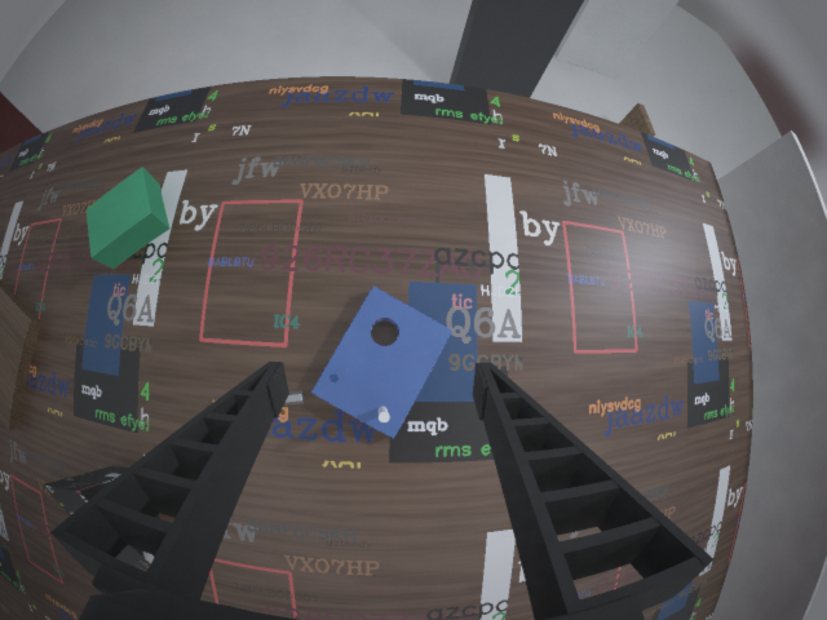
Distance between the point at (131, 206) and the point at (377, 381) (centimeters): 23.7 cm
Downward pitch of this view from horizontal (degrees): 77 degrees
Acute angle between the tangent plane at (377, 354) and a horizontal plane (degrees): 0 degrees
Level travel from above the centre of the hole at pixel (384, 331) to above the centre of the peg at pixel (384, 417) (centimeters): 5.1 cm
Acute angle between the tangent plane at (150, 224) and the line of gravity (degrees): 0 degrees
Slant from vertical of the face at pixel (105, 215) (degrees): 90 degrees
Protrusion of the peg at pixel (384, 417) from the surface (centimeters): 3.7 cm
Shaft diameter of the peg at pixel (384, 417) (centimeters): 0.6 cm
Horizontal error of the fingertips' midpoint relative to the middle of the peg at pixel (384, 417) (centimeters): 2.1 cm
